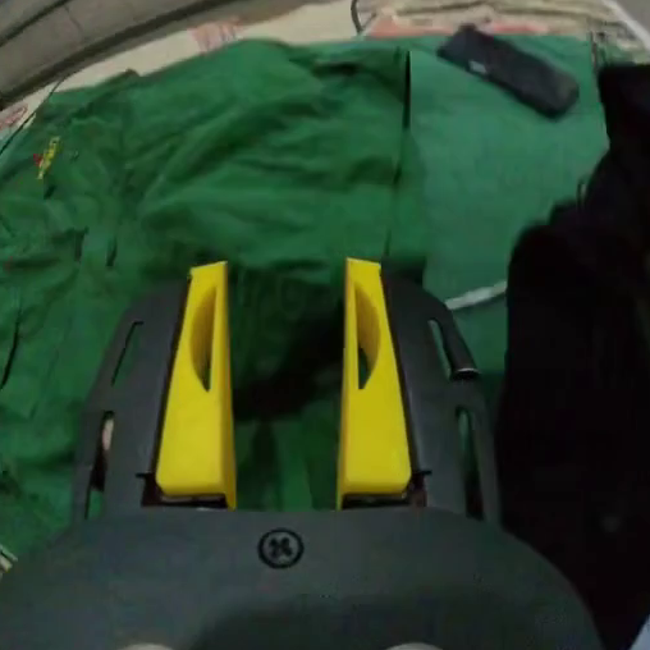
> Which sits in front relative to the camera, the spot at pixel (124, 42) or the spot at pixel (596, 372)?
The closer one is the spot at pixel (596, 372).
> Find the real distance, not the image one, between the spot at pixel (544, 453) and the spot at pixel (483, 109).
Approximately 583mm.
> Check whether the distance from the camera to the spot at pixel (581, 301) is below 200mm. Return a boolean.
False
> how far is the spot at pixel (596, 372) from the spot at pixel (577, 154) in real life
475mm or so.
